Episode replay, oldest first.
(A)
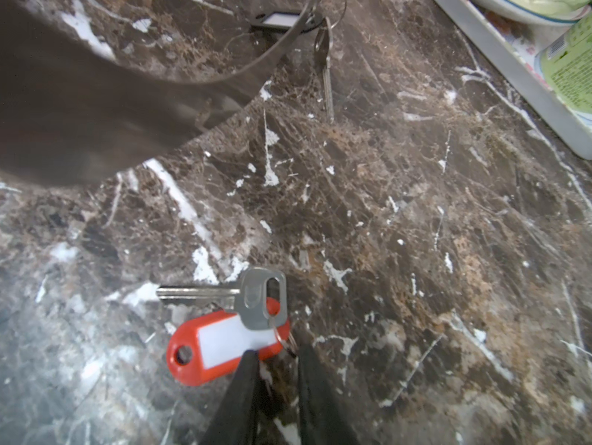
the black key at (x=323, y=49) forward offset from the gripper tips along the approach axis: 0.13 m
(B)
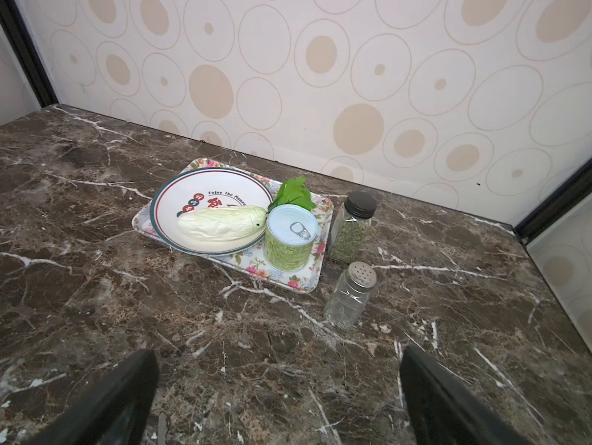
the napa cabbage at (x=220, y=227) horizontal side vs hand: Left
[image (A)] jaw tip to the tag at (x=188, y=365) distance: 0.03 m
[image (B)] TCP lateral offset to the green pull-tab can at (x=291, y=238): Right by 0.02 m
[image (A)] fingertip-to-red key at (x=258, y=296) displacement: Left by 0.01 m; up by 0.01 m; forward by 0.02 m
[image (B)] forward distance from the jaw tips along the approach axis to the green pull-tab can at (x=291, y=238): 0.23 m
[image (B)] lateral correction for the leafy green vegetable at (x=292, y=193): Right
